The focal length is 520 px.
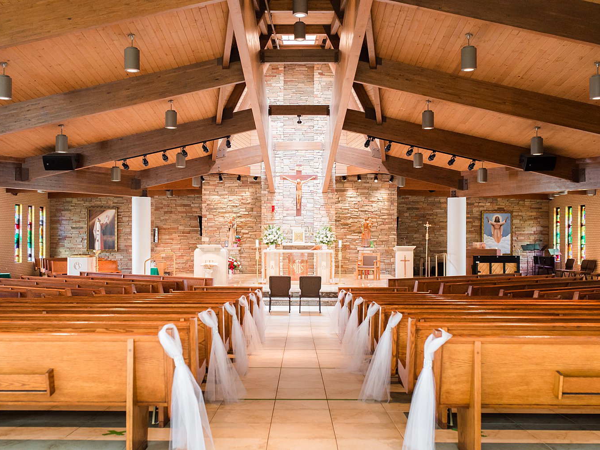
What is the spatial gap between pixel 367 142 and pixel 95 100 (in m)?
6.14

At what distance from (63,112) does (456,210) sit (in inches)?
415

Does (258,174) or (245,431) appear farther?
(258,174)

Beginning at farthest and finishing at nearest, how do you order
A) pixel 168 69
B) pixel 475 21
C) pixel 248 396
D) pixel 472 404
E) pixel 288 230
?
pixel 288 230 > pixel 168 69 > pixel 475 21 > pixel 248 396 > pixel 472 404

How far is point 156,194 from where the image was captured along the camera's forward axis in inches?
789

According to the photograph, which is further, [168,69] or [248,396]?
[168,69]

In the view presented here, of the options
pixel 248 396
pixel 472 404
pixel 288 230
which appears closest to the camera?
pixel 472 404

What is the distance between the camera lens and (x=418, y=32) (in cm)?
747

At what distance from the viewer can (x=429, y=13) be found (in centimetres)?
695

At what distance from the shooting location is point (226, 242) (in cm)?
1836

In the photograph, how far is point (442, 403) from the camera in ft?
11.7

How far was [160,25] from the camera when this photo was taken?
7.11 meters

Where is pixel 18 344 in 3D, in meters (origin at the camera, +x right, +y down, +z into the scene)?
(-1.90, 0.81, 3.49)

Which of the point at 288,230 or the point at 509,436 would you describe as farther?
the point at 288,230

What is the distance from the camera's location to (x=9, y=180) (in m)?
11.0

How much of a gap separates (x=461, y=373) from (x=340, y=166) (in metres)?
14.4

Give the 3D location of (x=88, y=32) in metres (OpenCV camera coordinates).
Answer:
(-2.77, -2.52, 6.77)

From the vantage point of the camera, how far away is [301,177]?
671 inches

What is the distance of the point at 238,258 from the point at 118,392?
50.2 ft

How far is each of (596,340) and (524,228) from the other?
1825 cm

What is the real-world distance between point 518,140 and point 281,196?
835 cm

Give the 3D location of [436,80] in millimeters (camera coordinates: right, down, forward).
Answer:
(2182, -2315, 8393)

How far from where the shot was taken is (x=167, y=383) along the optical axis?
3535mm
